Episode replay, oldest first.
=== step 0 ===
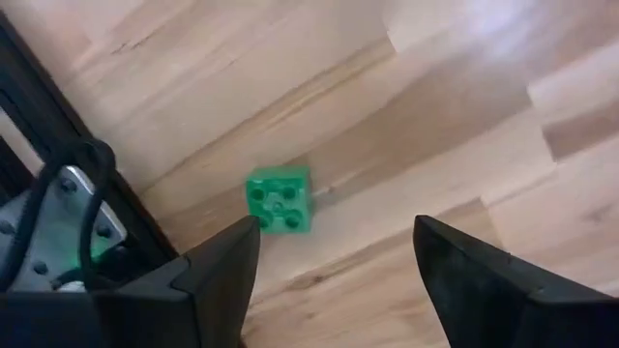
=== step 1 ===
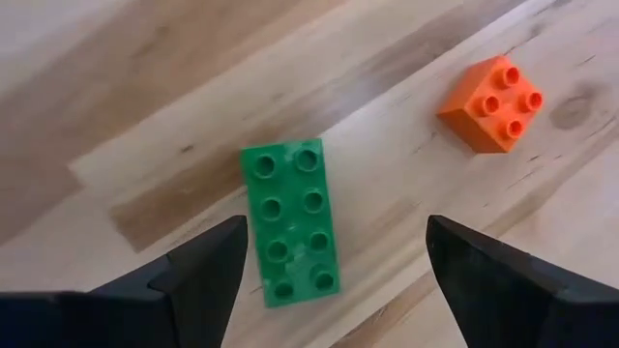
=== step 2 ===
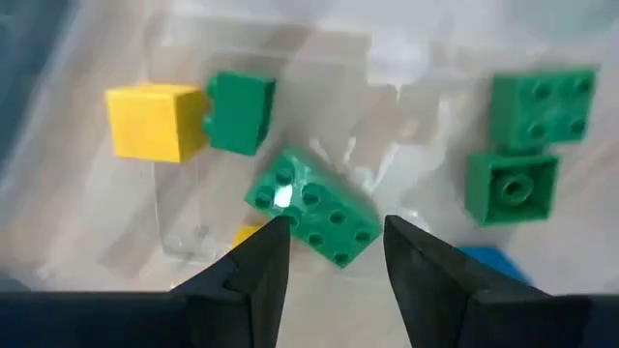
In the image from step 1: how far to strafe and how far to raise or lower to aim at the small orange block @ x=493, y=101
2.8 inches to the right and 1.6 inches up in the gripper frame.
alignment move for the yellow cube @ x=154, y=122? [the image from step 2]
That's 2.9 inches to the left and 1.3 inches up.
